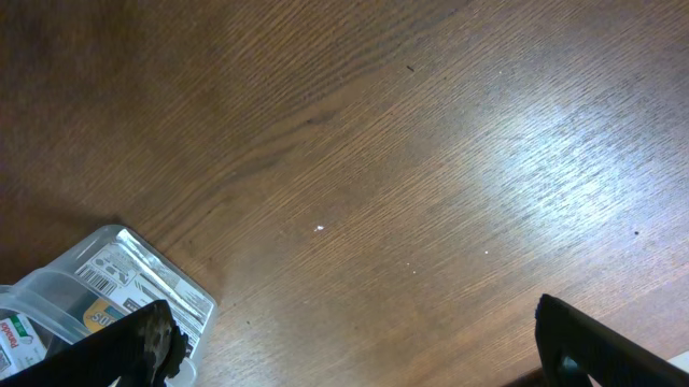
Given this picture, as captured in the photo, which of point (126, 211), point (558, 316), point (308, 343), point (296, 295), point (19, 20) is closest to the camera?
point (558, 316)

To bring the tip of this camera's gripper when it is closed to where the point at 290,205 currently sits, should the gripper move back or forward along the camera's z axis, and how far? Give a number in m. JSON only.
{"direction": "forward", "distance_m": 0.166}

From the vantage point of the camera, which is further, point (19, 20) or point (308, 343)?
point (308, 343)

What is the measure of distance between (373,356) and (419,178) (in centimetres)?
17.9

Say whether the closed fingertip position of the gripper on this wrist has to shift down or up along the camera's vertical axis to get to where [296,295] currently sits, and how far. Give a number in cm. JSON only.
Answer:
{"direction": "down", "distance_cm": 5.2}

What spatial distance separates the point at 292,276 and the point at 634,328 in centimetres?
31.1

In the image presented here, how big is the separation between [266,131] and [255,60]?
4.6 centimetres

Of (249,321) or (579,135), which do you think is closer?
(579,135)

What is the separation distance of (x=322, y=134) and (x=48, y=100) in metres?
0.182

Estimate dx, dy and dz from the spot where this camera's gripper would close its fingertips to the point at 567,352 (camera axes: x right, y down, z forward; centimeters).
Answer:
(5.0, 0.0, -1.9)

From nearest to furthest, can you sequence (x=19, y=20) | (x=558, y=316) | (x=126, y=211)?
(x=558, y=316) → (x=19, y=20) → (x=126, y=211)

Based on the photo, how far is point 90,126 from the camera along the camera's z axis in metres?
0.236

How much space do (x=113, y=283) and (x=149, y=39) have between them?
156 millimetres

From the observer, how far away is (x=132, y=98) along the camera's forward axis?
22.9 cm

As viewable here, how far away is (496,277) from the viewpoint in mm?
290

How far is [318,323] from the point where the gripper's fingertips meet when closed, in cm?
22.8

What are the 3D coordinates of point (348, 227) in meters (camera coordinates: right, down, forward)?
(0.005, 0.027, 0.269)

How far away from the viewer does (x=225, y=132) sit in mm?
239

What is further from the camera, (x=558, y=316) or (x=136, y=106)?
(x=136, y=106)

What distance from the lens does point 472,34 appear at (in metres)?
0.216

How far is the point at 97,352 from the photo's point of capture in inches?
2.59

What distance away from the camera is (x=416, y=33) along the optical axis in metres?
0.215

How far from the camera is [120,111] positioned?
232 millimetres

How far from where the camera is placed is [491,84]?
0.747ft

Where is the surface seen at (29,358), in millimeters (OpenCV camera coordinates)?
(-253, 135, 281)

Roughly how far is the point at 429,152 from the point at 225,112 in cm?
14.2

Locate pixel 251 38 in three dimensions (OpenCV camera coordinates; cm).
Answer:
(-5.6, -9.5, 21.5)
